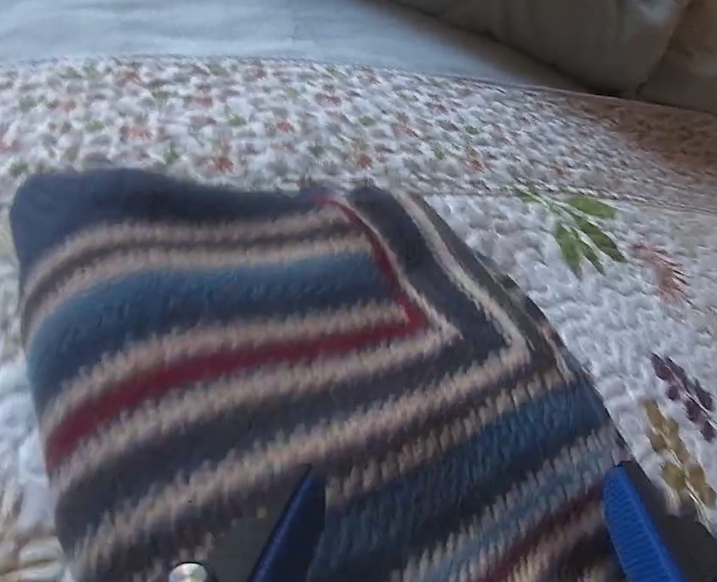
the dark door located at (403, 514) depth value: No dark door in view
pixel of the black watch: Black watch not found
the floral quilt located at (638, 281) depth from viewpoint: 0.428 metres
